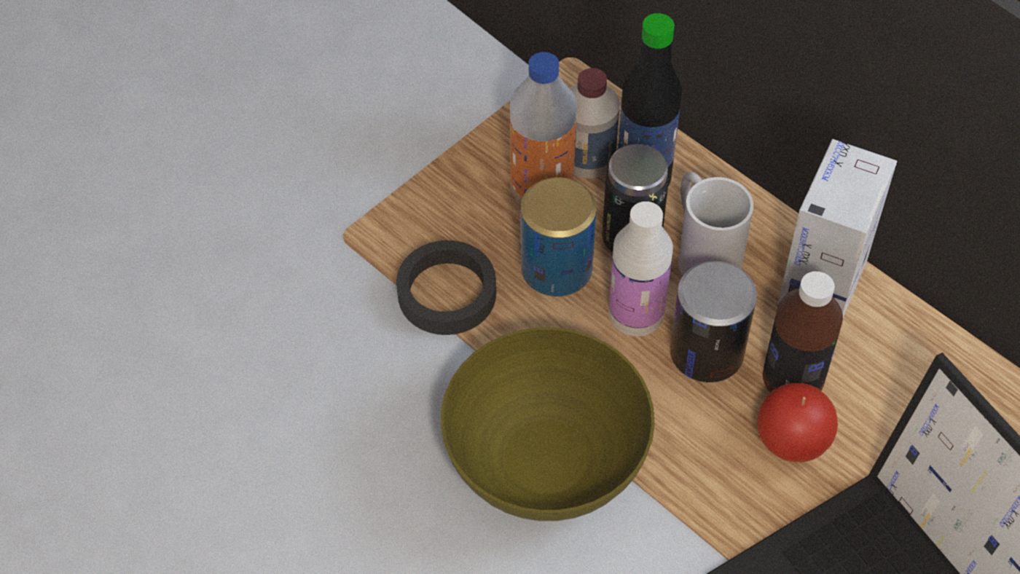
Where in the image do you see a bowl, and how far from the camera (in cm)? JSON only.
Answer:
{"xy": [547, 423], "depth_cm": 155.5}

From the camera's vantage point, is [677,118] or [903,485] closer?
[903,485]

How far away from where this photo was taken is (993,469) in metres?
1.360

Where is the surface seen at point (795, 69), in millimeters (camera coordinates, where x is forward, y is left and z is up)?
(2047, -363, 276)

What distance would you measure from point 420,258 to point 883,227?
2.425 ft

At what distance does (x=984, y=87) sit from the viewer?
1.803 meters

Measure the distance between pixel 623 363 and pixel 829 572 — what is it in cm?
26.7

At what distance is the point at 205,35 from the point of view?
185.8 centimetres

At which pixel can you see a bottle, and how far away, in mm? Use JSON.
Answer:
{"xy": [652, 92], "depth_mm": 1590}

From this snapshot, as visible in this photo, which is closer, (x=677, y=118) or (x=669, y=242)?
(x=669, y=242)

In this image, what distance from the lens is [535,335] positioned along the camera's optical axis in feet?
5.029

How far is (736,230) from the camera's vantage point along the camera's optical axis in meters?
1.571

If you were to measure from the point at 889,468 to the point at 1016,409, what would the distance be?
0.173 m

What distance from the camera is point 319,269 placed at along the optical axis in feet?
5.475

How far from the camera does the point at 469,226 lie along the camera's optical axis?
1.696 meters

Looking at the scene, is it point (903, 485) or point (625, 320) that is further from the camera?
point (625, 320)

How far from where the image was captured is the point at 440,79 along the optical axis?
1.817 meters

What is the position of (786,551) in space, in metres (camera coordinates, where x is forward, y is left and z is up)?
(1.467, -0.252, -0.241)

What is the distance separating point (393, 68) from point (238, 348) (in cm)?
40.0
